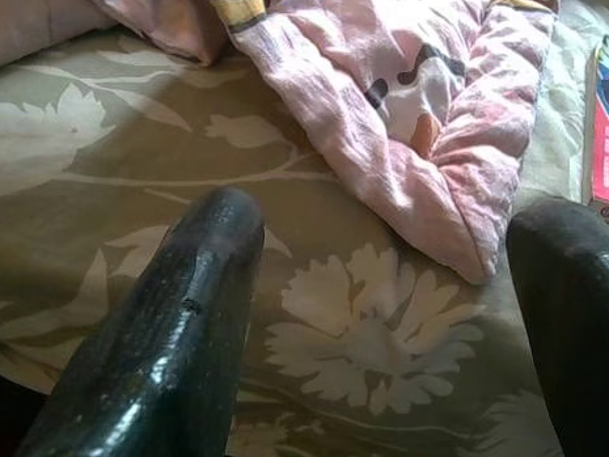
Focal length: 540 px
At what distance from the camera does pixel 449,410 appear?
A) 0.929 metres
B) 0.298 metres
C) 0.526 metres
B
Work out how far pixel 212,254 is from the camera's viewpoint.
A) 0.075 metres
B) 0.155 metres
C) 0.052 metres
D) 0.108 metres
A
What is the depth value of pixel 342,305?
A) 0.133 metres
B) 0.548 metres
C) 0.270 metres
C
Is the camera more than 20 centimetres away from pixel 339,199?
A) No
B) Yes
B
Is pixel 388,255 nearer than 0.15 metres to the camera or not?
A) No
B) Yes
A
